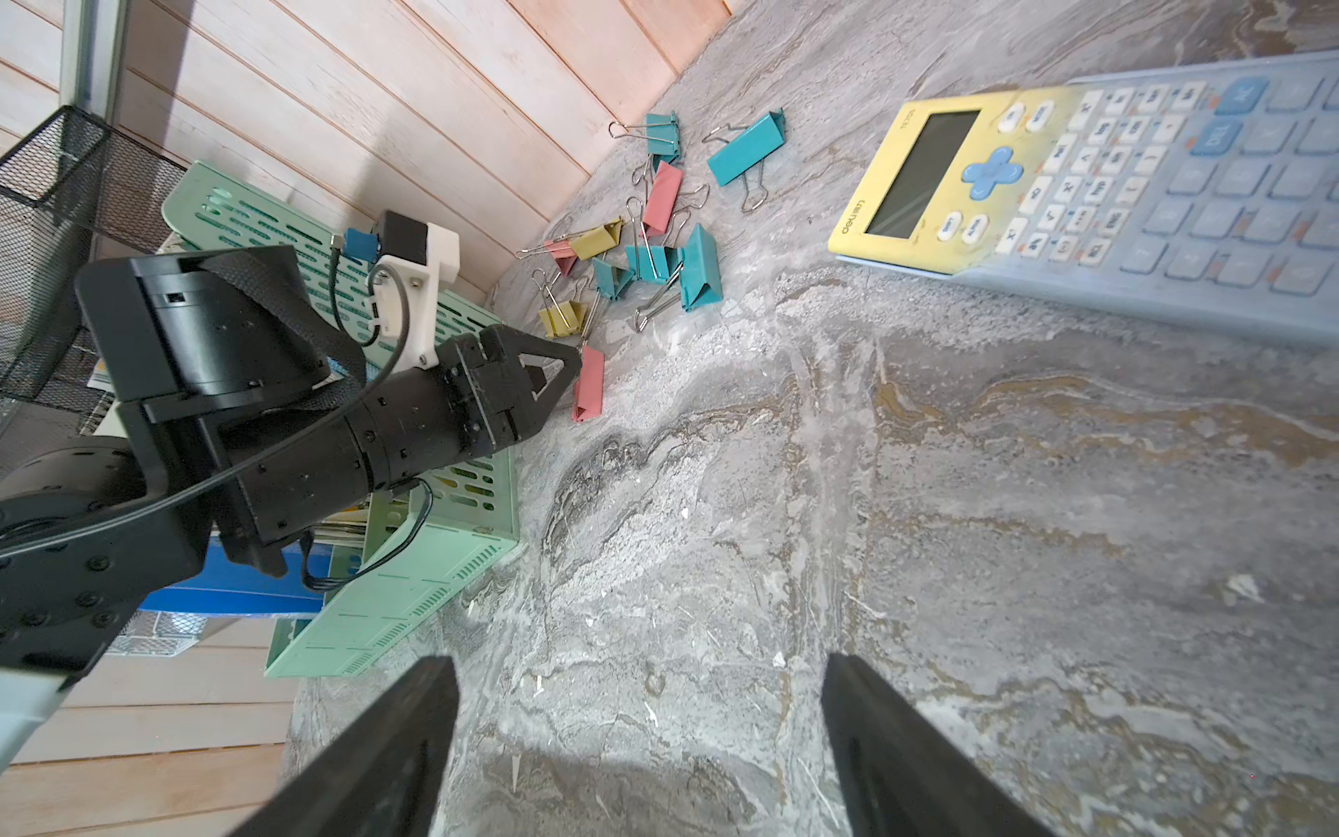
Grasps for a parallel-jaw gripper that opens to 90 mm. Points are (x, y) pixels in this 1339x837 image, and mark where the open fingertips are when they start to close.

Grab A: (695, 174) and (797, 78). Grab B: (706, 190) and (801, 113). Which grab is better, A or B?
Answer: B

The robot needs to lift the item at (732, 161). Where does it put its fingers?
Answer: [[701, 199], [809, 104]]

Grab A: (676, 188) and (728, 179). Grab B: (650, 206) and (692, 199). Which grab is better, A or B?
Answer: B

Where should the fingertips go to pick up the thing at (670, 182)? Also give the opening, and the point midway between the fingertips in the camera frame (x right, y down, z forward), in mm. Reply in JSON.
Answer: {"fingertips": [[652, 243], [684, 167]], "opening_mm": 63, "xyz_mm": [20, -156, 378]}

